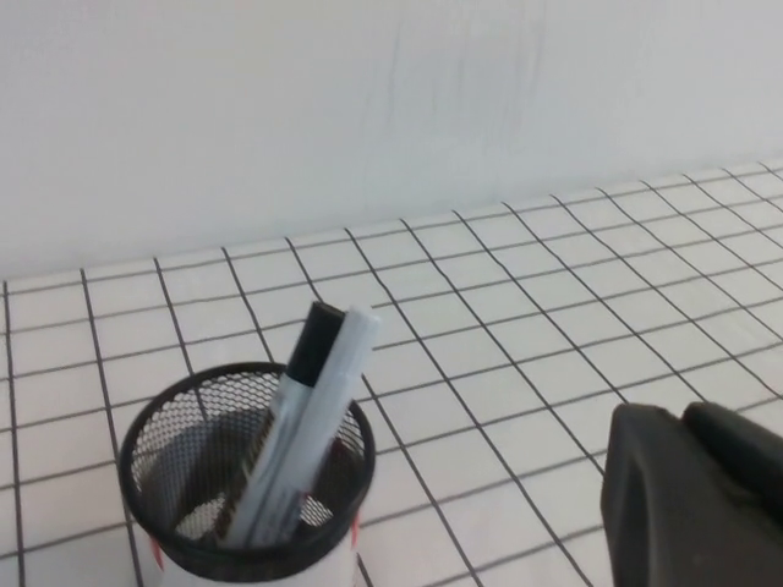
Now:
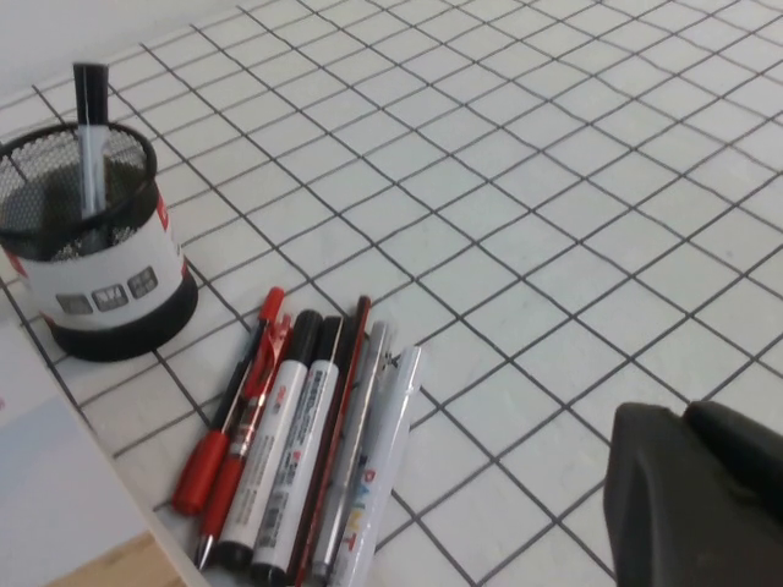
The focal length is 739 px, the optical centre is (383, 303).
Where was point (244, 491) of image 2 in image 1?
out of view
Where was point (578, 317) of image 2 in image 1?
out of view
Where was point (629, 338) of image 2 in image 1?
out of view
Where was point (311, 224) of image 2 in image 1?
[516, 542]
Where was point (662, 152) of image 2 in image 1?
out of view
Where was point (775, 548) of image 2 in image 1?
on the gripper
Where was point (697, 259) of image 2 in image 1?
out of view
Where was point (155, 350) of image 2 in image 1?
out of view
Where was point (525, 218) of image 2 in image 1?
out of view
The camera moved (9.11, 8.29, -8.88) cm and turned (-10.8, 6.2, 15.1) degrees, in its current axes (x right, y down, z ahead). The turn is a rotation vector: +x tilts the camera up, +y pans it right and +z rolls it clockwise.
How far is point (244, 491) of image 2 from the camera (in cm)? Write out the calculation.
Same point in image 1: out of view, so can't triangulate
Depth ≈ 33.5 cm
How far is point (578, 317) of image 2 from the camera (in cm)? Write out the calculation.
Same point in image 1: out of view, so can't triangulate
Depth ≈ 41.1 cm
